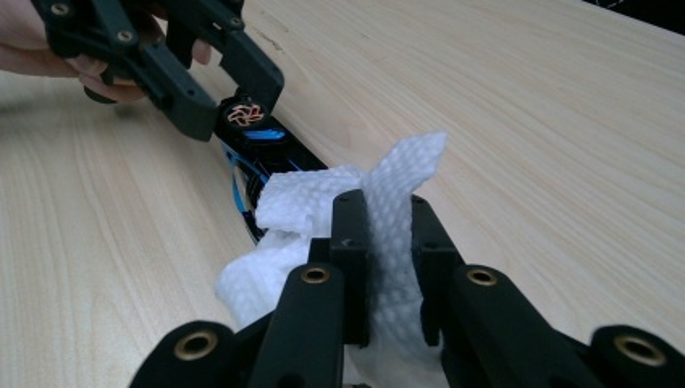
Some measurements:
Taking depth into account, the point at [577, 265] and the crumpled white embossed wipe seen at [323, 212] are 15.7 centimeters apart.
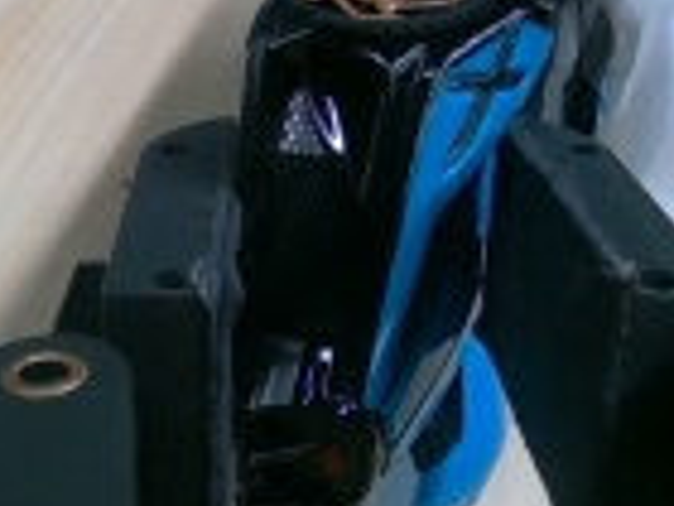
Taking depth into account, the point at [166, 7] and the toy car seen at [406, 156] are 12.7 centimeters apart.
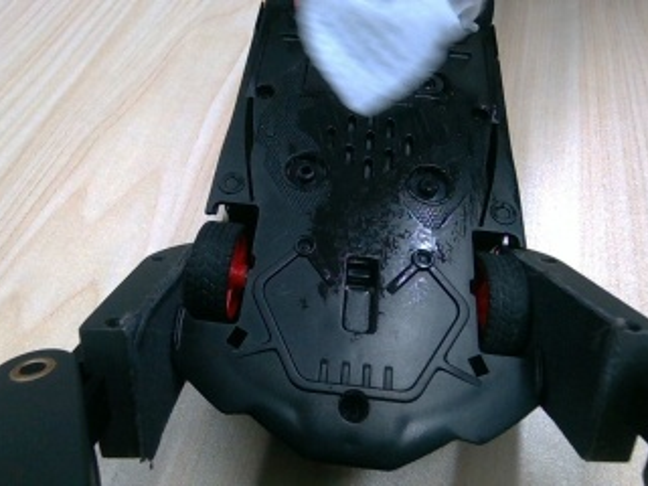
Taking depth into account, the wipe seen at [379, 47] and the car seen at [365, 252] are 4.6 centimeters apart.
